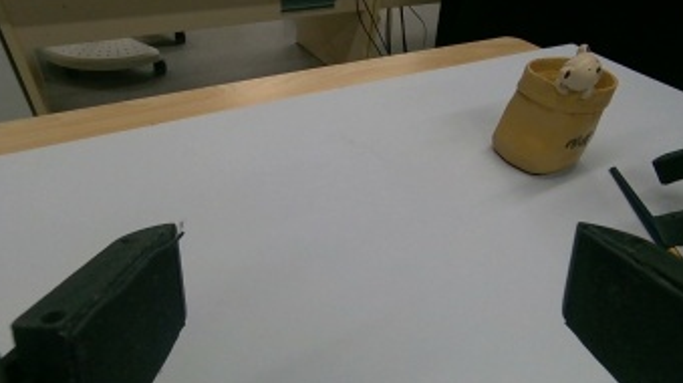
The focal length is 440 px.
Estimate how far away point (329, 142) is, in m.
0.392
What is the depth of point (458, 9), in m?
1.380
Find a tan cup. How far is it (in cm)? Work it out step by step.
Position in the image: (549, 119)
Edge pixels: (514, 96), (593, 134)
Apparent size = sqrt((593 - 514)^2 + (134 - 96)^2) = 88 px
Actual size ≈ 7.3 cm
Distance = focal length * actual size / apparent size = 440 * 7.3 / 88 = 36.5 cm
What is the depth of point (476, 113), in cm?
45.1
